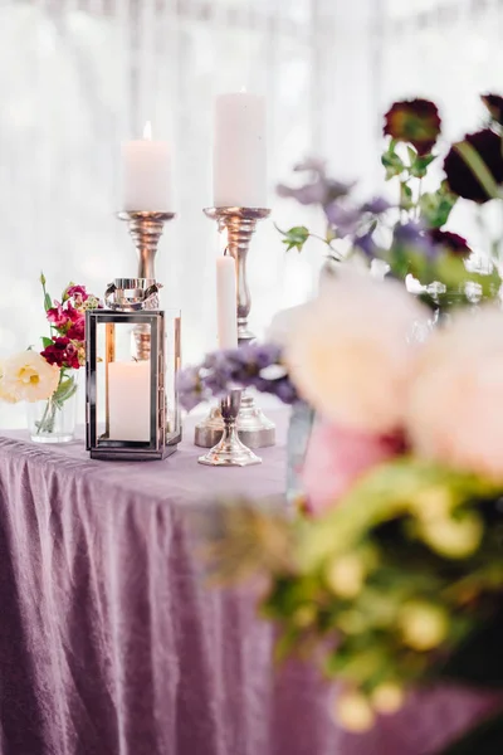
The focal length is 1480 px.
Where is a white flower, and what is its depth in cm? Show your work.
Pixel: (357, 351)
Opposite edges: (350, 425), (364, 276)
Span in the image = √((364 − 350)² + (425 − 276)²) = 150 px
Actual span ≈ 11.2 cm
Distance from the camera = focal length × actual span / span in the image = 1480 × 11.2 / 150 = 110.5 cm
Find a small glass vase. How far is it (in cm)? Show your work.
Pixel: (55, 413)
Opposite edges: (42, 442), (76, 370)
Span in the image = √((76 − 42)² + (442 − 370)²) = 80 px
Actual span ≈ 10.2 cm
Distance from the camera = focal length × actual span / span in the image = 1480 × 10.2 / 80 = 188.7 cm
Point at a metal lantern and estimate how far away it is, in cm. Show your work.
Pixel: (132, 374)
Opposite edges: (132, 278), (132, 459)
Span in the image = 459 − 278 = 181 px
Actual span ≈ 21.5 cm
Distance from the camera = focal length × actual span / span in the image = 1480 × 21.5 / 181 = 175.8 cm
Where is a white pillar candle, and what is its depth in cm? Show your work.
Pixel: (240, 151)
Opposite edges: (239, 206), (240, 92)
Span in the image = √((240 − 239)² + (206 − 92)²) = 114 px
Actual span ≈ 14.1 cm
Distance from the camera = focal length × actual span / span in the image = 1480 × 14.1 / 114 = 183.1 cm
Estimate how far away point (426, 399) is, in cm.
107.9
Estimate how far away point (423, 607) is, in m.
1.042
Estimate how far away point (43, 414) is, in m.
1.903
